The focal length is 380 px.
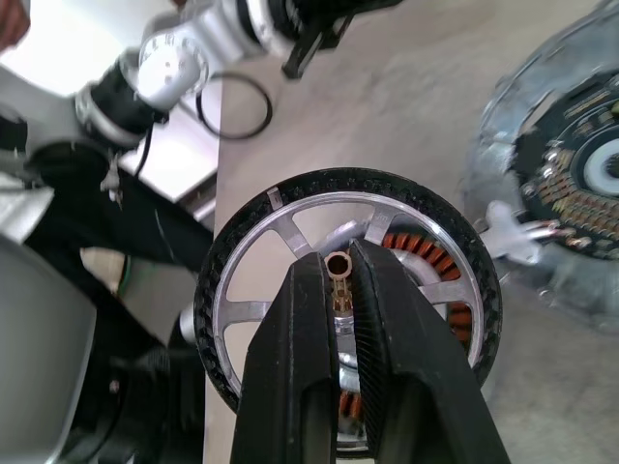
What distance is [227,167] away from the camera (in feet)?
1.204

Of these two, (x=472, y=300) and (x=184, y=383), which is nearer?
(x=472, y=300)

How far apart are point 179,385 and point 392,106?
292mm

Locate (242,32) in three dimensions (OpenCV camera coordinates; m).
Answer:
(-0.046, -0.146, 0.276)

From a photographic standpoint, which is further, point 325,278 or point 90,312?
point 90,312

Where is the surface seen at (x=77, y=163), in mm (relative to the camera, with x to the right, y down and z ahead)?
(-195, -59, 325)

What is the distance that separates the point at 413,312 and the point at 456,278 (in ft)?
0.173

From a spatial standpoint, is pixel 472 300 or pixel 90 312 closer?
pixel 472 300

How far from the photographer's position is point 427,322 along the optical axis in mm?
65

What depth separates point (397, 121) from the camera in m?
0.259

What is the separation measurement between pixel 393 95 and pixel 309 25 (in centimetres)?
7.7

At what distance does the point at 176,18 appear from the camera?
0.279 metres

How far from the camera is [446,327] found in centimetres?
6.5

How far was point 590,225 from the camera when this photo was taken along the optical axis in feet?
0.380

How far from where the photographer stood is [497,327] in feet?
0.352

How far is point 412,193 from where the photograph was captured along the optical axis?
0.110 meters

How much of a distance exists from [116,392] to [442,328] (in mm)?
322

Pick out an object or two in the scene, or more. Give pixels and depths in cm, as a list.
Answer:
- shiny silver spoked rotor [242, 311]: 10.9 cm
